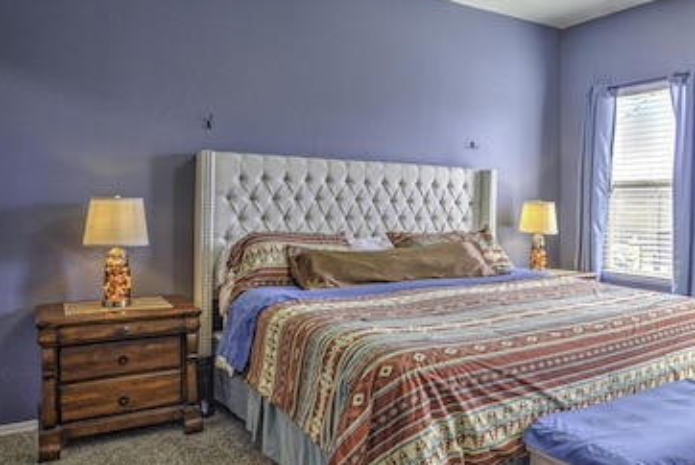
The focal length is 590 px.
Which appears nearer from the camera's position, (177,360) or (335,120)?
(177,360)

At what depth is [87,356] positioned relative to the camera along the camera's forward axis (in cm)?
324

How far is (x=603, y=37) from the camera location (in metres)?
4.86

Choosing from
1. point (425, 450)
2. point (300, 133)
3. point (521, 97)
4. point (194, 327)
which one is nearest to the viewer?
point (425, 450)

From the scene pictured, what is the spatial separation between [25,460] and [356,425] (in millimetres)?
2003

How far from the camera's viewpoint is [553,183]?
17.7 ft

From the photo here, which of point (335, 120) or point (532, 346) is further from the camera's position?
point (335, 120)

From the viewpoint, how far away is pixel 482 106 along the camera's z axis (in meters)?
4.96

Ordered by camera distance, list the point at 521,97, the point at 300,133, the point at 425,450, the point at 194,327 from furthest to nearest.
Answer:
the point at 521,97, the point at 300,133, the point at 194,327, the point at 425,450

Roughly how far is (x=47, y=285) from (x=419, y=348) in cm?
247

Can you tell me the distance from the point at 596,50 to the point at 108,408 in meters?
4.54

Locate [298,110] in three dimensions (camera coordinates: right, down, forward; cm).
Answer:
(-32, -87, 426)

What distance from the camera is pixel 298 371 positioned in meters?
2.52

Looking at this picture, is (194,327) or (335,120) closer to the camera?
(194,327)

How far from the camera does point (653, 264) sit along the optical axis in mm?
4520

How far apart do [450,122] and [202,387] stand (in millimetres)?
2711

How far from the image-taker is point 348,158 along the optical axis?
4.42m

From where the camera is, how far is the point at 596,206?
193 inches

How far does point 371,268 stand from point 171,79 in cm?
173

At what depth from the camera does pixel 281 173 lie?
4.05 metres

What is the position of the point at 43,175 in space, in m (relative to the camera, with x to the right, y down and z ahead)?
(-1.66, -0.33, 3.64)

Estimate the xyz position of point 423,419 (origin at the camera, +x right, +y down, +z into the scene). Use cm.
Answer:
(26, 61, 195)

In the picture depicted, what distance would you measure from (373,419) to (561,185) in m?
4.09
